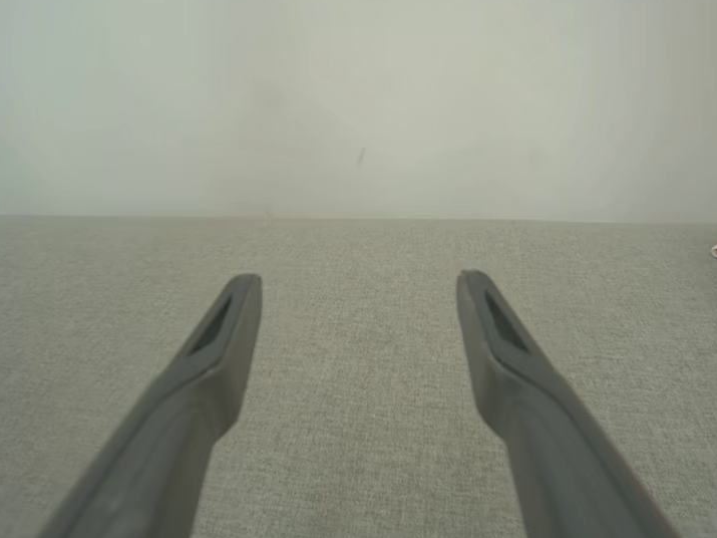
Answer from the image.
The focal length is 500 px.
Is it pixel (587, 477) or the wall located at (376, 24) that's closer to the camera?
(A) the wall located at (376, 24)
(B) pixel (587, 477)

(B) pixel (587, 477)

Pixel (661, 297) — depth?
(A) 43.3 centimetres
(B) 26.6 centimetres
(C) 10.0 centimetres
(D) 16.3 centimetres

(B) 26.6 centimetres

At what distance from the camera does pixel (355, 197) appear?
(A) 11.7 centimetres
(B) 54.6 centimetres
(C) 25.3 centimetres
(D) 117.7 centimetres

(B) 54.6 centimetres

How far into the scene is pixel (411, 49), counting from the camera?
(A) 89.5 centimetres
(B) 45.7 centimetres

(B) 45.7 centimetres

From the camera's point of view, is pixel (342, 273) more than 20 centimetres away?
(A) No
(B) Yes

(B) Yes

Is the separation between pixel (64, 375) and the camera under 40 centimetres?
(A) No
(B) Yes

(B) Yes

